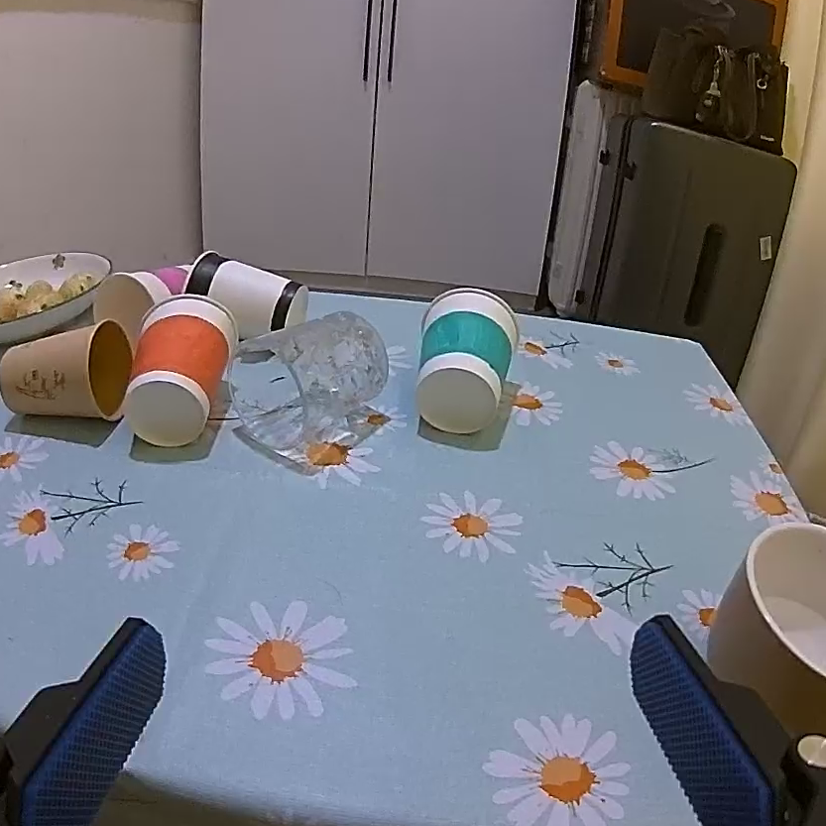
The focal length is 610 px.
Operator: Hey, in this wrist-cam shot, is the orange cup at column 180, row 384 down or up from the beige mug?
Robot: Up.
Operator: Looking through the camera, how would the white-and-black cup at column 247, row 293 have to move, left/right, up/down and forward/back, to end up at the beige mug at column 822, row 647?
Robot: 0.335 m right; 0.230 m down; 0.231 m back.
Operator: With the beige mug as the goal, is the required motion of the orange cup at column 180, row 384 to the left or to the right in the image?
Robot: Right.
Operator: Quick check: is the teal cup at column 462, row 373 too wide for fingers that open to 0.03 m? True or false?
Robot: True.
Operator: Express, in the camera's frame, the shift needed to bring the tan paper cup at column 64, row 387 to the location of the white-and-black cup at column 247, row 293: left/right, up/down, forward/back.
Robot: 0.101 m right; 0.087 m up; 0.108 m forward.
Operator: The teal cup at column 462, row 373 stays where it is. Does the orange cup at column 180, row 384 need to be moved left or right to reach it?
Robot: Right.
